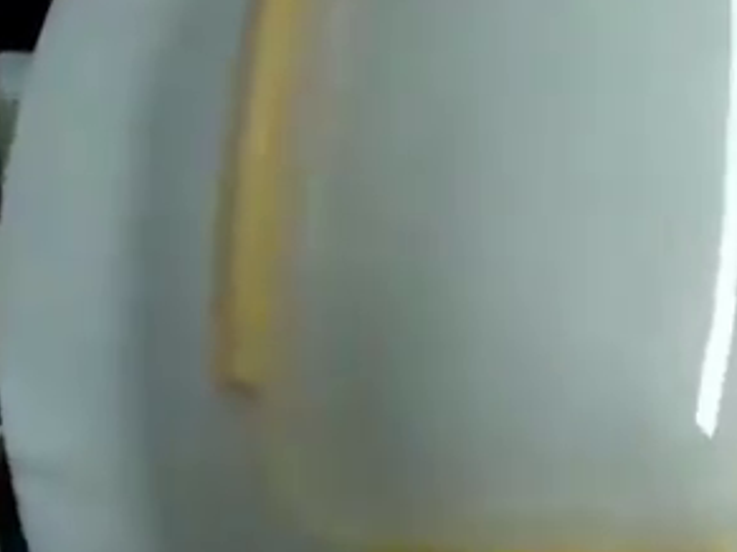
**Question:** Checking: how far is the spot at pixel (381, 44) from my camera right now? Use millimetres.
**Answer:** Approx. 120 millimetres.

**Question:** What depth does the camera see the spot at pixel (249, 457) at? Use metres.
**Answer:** Approx. 0.13 metres.

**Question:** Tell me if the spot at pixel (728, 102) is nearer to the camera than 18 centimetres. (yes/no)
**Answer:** Yes.

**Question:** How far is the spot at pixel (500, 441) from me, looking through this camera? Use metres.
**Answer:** Approx. 0.11 metres.

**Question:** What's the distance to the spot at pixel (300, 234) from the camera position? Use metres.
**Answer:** Approx. 0.13 metres.

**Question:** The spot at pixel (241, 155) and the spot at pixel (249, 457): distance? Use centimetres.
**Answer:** Approx. 7 centimetres.

